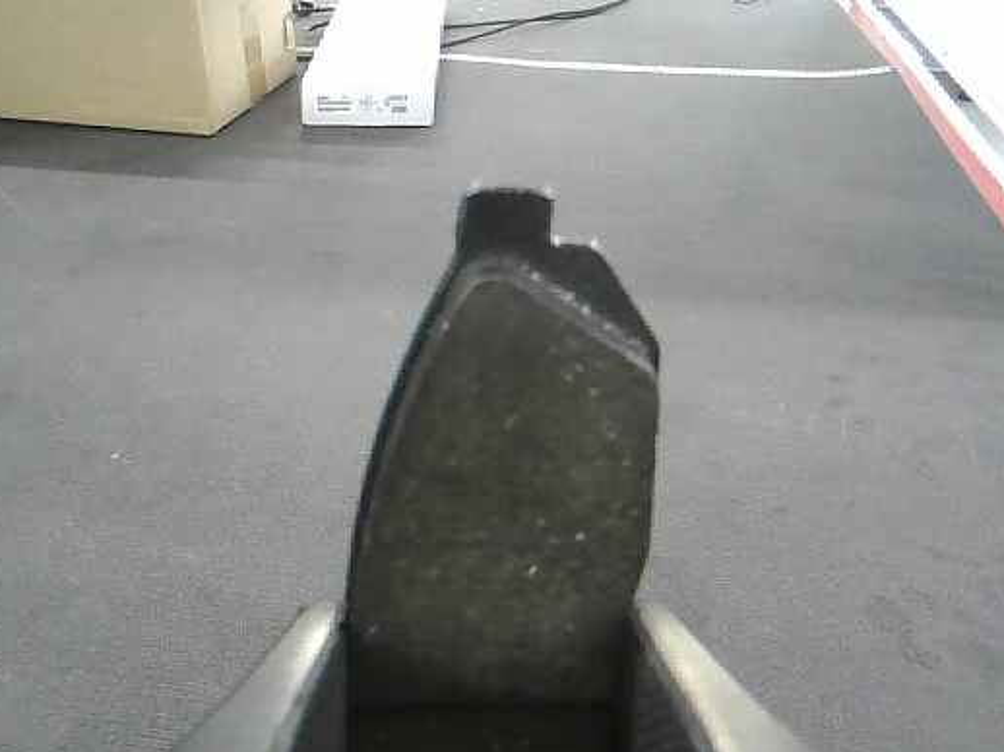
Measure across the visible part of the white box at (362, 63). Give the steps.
True size ~ 14.2 cm
Endpoints: (311, 63), (440, 63)
Apparent size = 440 - 311 = 129 px
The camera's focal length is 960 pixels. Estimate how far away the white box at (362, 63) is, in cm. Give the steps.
Depth = focal length * true size / apparent size = 960 * 14.2 / 129 = 105.7 cm
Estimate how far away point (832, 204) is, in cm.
86.3
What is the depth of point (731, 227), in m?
0.823
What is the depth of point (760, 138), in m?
1.004
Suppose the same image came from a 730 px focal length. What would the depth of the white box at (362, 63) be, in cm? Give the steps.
Depth = focal length * true size / apparent size = 730 * 14.2 / 129 = 80.4 cm
